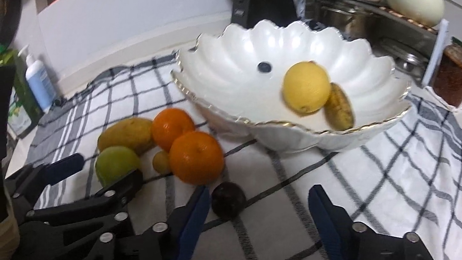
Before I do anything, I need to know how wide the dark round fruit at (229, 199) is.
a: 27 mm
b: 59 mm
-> a
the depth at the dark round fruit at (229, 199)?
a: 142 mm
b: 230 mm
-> a
